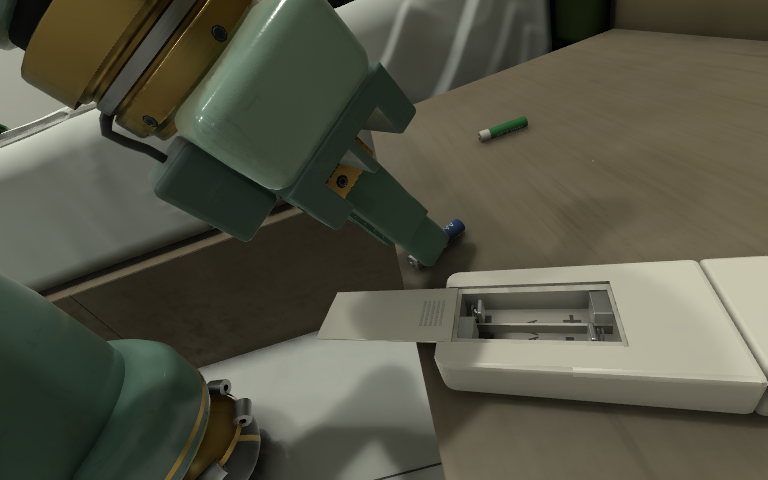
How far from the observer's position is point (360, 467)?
0.54 m

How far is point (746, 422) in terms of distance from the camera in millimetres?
107

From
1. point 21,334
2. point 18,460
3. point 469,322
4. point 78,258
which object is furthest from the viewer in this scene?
point 78,258

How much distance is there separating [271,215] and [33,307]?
0.34 meters

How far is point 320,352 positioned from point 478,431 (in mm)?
664

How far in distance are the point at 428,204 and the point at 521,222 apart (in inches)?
2.95

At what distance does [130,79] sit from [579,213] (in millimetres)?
216

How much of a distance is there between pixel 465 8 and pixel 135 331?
2.887 ft

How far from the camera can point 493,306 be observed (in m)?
0.16

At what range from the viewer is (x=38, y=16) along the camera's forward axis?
0.263 ft

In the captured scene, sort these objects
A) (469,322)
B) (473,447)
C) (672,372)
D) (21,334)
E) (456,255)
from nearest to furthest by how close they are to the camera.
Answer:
1. (672,372)
2. (473,447)
3. (469,322)
4. (456,255)
5. (21,334)

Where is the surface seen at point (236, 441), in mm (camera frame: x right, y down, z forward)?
(-221, 301, 515)

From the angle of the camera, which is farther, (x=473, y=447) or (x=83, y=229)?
(x=83, y=229)

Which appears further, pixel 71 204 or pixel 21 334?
pixel 71 204

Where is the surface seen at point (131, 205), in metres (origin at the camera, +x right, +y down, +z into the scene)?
(-0.453, -0.062, 0.618)

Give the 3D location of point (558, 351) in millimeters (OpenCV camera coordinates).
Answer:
(62, 39, 122)

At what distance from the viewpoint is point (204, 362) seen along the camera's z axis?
0.82 meters

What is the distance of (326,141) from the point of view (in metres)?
0.10

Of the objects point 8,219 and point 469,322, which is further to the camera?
point 8,219

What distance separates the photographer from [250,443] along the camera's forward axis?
0.54 m

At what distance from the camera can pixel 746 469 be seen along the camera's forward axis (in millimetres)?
99

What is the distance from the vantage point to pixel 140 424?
0.41 meters

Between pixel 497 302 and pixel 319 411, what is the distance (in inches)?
23.01
